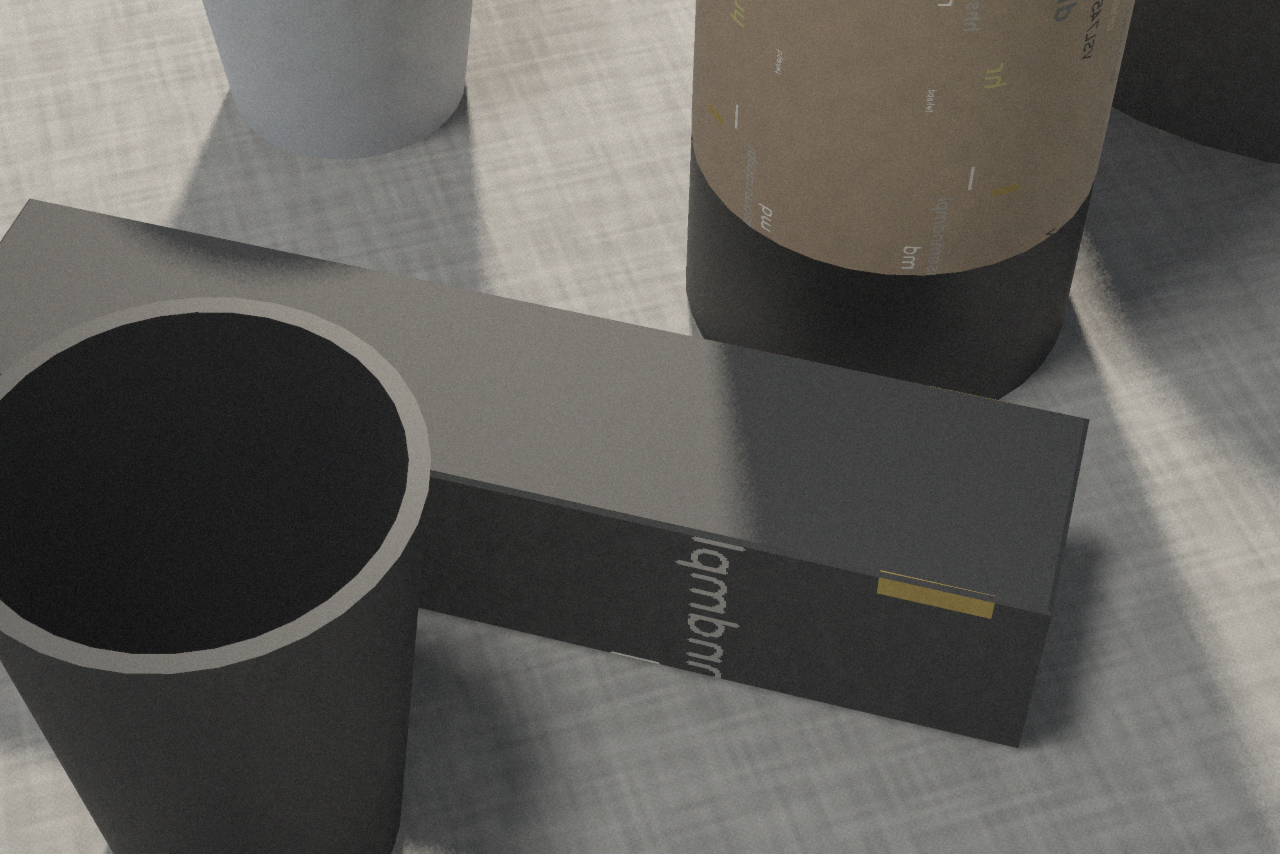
| pixel (76, 559) z distance from camera | 13 inches. |
| the box seen at (661, 478) depth | 14 inches. |
| the cup seen at (213, 542) depth estimate | 14 inches. |
| estimated 3D distance, the box seen at (661, 478) to the cup seen at (213, 542) | 3 inches. |
| pixel (836, 417) camera distance | 15 inches. |
